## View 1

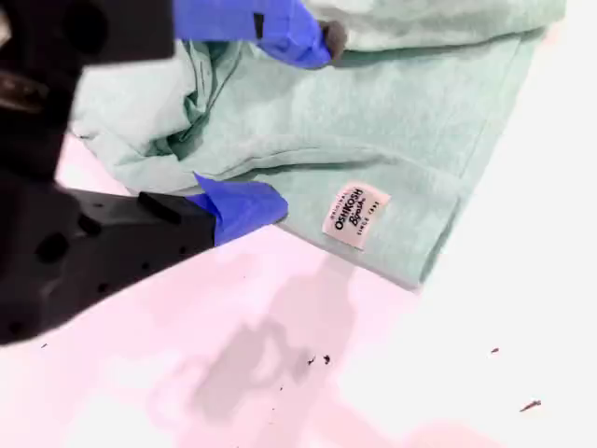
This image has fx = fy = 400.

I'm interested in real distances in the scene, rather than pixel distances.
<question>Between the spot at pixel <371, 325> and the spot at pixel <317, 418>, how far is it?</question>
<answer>1.6 inches</answer>
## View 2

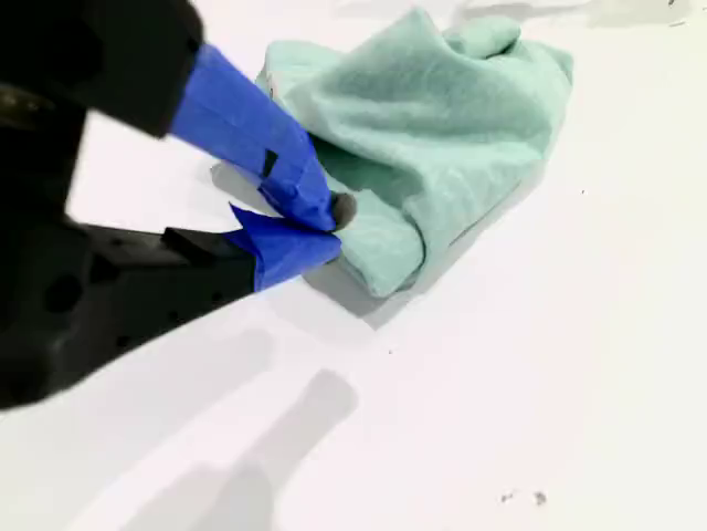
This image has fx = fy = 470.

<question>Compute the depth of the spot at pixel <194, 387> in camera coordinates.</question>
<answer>5.2 inches</answer>
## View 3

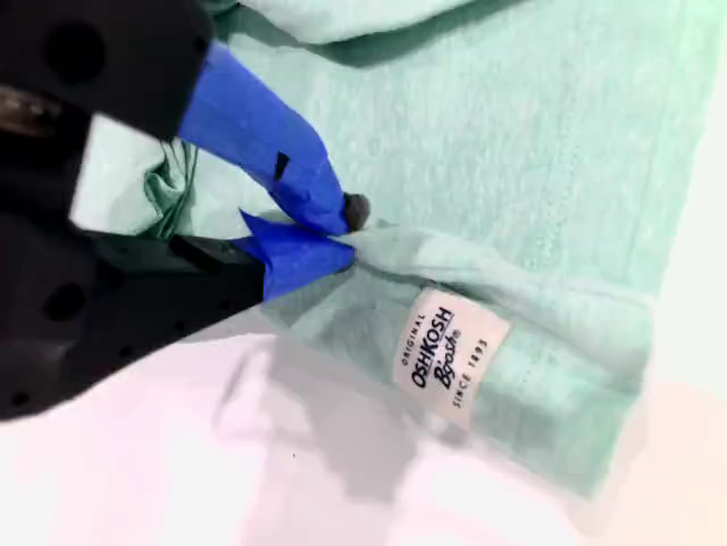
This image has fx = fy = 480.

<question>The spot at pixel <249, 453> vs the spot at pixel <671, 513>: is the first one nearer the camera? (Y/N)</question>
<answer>N</answer>
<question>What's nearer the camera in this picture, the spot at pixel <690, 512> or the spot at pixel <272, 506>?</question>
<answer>the spot at pixel <690, 512></answer>
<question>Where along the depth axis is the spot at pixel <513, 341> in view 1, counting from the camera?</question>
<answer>4.7 inches</answer>
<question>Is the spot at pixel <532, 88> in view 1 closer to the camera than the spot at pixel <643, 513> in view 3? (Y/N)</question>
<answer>N</answer>
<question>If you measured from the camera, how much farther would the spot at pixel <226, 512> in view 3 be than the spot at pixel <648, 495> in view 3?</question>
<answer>2.7 inches</answer>
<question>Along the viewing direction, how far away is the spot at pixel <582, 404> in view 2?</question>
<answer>4.5 inches</answer>
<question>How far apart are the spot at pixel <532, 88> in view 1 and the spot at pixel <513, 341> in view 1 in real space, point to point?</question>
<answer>3.4 inches</answer>
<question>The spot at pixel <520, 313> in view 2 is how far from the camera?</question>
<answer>5.2 inches</answer>
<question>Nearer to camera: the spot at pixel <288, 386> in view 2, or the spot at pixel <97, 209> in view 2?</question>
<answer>the spot at pixel <288, 386> in view 2</answer>
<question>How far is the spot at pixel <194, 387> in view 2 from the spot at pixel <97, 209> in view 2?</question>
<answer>4.4 inches</answer>
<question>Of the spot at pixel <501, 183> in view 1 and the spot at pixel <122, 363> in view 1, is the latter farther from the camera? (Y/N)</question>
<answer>Y</answer>
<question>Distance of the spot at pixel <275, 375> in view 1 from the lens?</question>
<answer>6.0 inches</answer>
